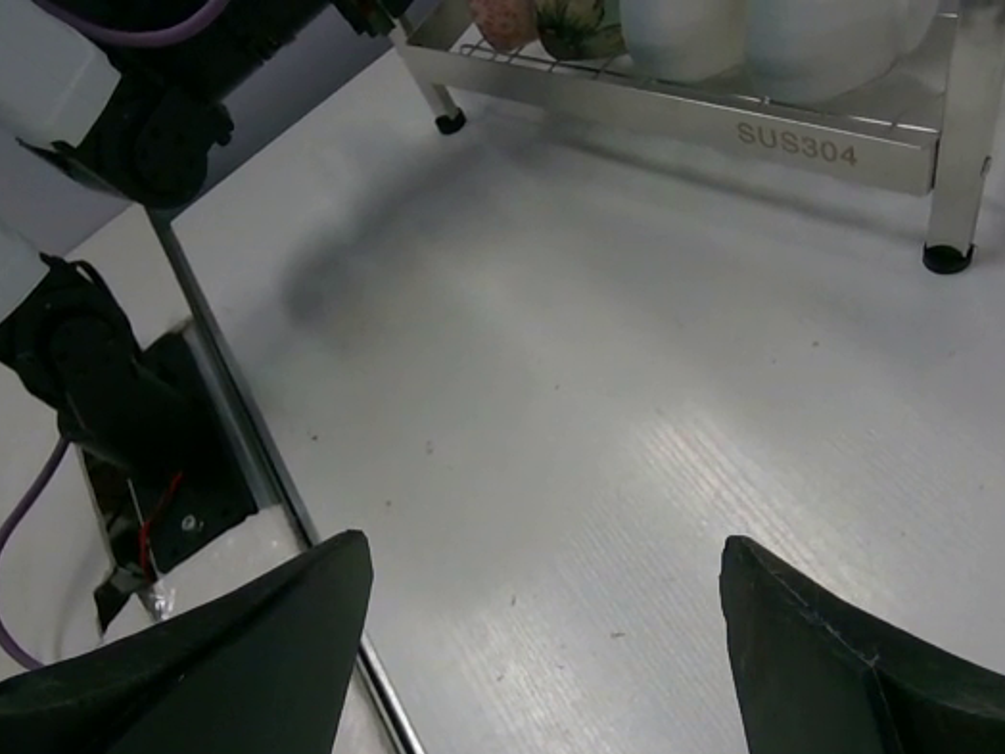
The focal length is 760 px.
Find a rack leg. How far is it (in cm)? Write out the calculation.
Position in the image: (967, 87)
Opposite edges: (942, 132), (993, 139)
Span in the image = sqrt((993 - 942)**2 + (139 - 132)**2) = 51 px
Actual span ~ 2.0 cm
Distance from the camera = focal length * actual span / span in the image = 760 * 2.0 / 51 = 29.8 cm
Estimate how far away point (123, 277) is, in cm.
63.9
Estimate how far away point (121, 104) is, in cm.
39.3
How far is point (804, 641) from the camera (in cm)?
9.4
